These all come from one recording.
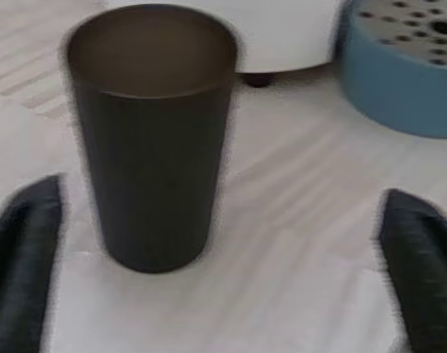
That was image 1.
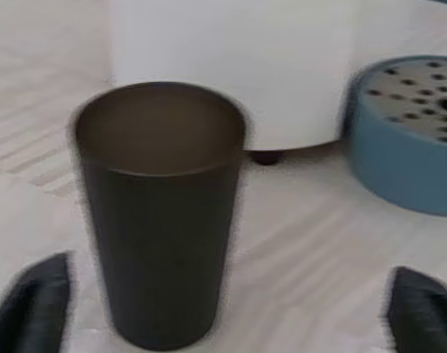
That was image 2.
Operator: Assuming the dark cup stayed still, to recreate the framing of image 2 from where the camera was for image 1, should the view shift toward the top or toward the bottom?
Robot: toward the top
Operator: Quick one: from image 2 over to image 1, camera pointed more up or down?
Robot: down
